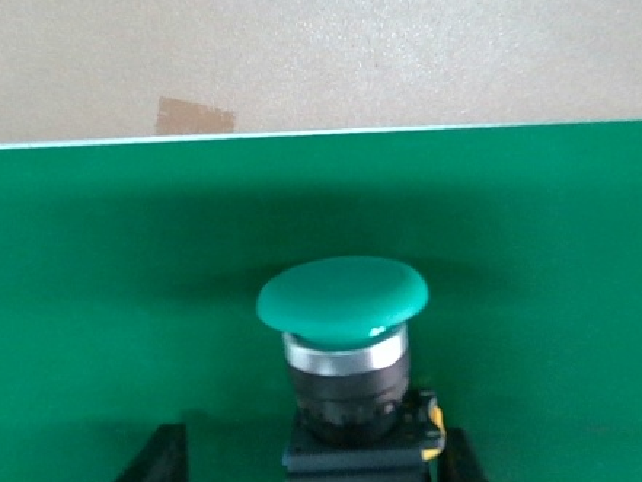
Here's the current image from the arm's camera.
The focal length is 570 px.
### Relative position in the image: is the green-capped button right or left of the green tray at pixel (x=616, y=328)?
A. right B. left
B.

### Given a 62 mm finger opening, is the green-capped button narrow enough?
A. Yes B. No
A.

